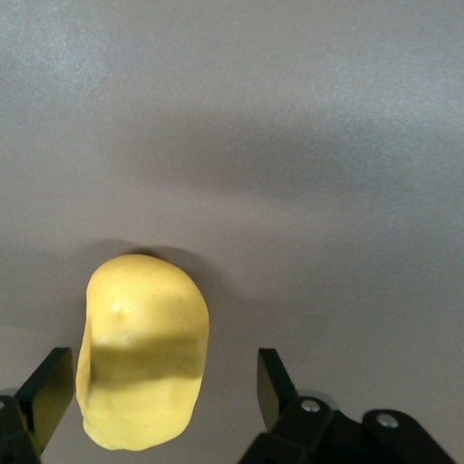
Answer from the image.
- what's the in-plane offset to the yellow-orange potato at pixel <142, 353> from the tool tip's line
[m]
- Left: 0.008 meters, up: 0.017 meters.
